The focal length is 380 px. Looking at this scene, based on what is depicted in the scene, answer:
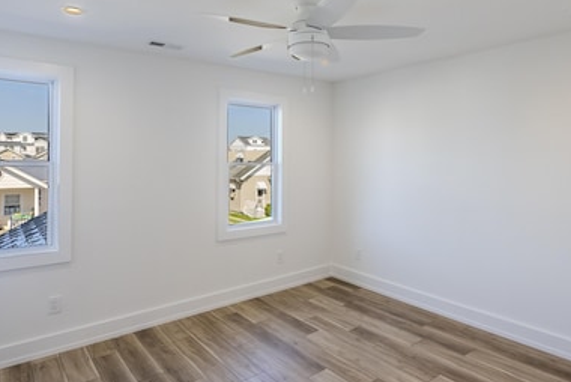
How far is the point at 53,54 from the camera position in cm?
300

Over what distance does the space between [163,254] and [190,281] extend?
0.41 metres

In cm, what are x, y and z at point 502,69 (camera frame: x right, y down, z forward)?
(190, -107, 327)

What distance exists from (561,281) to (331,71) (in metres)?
2.88

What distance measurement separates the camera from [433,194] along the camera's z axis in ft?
12.8

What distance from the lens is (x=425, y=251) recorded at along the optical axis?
4023 millimetres

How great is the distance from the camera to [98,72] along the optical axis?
3.21m

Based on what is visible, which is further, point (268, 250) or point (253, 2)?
point (268, 250)

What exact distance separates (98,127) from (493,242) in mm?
3634

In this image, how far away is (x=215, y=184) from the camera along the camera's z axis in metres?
4.00

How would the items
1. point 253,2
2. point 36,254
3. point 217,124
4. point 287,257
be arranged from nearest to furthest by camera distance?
1. point 253,2
2. point 36,254
3. point 217,124
4. point 287,257

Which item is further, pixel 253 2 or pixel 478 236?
pixel 478 236

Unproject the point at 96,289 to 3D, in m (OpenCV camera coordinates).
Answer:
(-1.62, 0.83, 3.36)

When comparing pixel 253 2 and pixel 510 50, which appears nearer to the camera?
pixel 253 2

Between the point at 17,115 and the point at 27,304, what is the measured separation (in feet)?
4.89

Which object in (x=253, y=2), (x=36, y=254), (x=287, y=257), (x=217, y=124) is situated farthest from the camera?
(x=287, y=257)

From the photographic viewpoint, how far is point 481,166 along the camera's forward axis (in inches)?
138

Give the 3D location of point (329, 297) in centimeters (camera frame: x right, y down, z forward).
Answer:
(49, 116, 436)

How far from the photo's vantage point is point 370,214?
4565 millimetres

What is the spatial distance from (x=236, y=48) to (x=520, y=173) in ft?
8.83

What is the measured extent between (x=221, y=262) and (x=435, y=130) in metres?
2.59

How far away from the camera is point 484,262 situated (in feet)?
11.7

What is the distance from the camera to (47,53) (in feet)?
9.76
